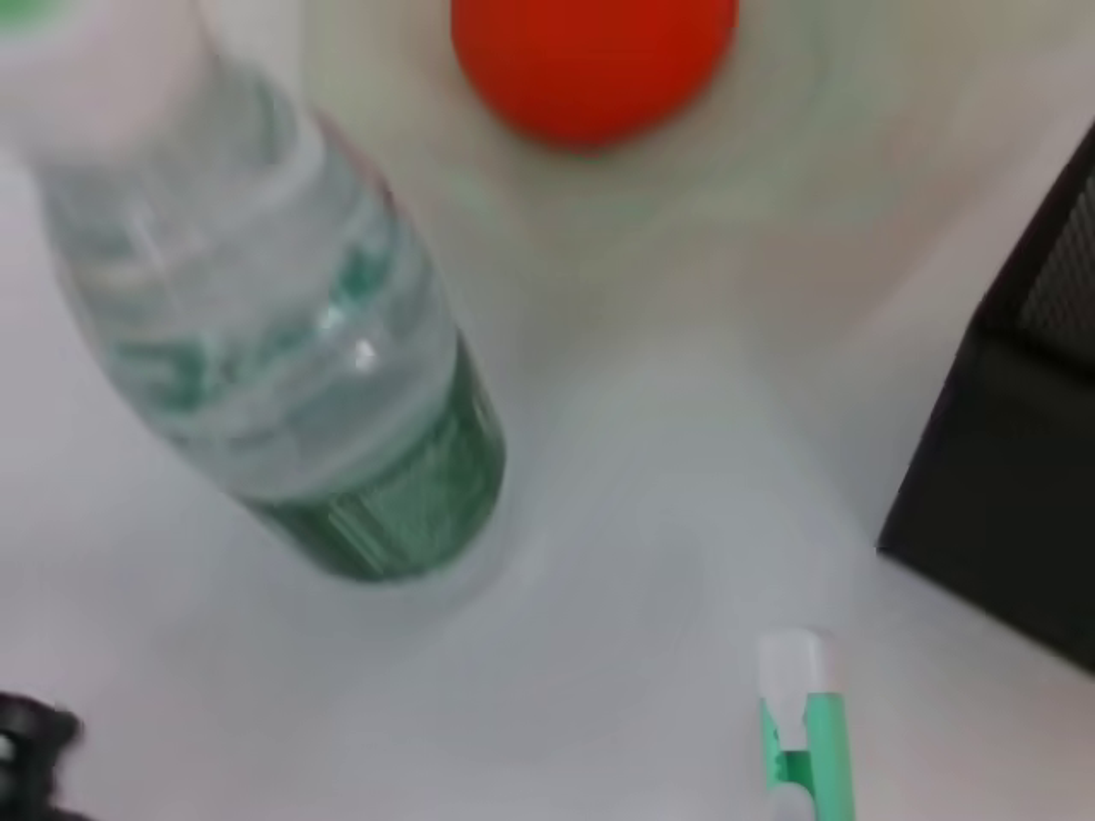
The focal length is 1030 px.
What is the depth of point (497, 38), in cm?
29.8
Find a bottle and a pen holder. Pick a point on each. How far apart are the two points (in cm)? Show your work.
Bottle: at (325, 360), depth: about 17.4 cm
Pen holder: at (1027, 498), depth: about 19.4 cm
Gap in the image plane: about 12.9 cm
Depth gap = 19.4 - 17.4 = 2.0 cm
Straight-line distance = sqrt(gap in the image plane^2 + depth gap^2) = sqrt(12.9^2 + 2.0^2) = 13.1 cm
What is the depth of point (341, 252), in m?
0.168
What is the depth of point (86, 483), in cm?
30.2
